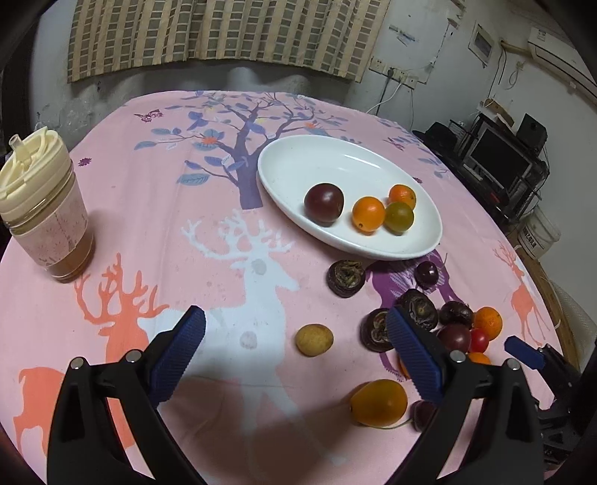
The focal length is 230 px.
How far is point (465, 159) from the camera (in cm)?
123.7
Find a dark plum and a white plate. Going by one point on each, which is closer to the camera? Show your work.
Dark plum: pixel (322, 199), depth ~ 22.3 cm
White plate: pixel (298, 164), depth ~ 32.0 cm
Depths: 22.3 < 32.0
Closer: dark plum
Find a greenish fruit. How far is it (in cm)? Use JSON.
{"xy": [398, 216], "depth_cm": 24.8}
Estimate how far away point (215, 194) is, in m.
0.247
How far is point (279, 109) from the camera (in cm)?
48.4
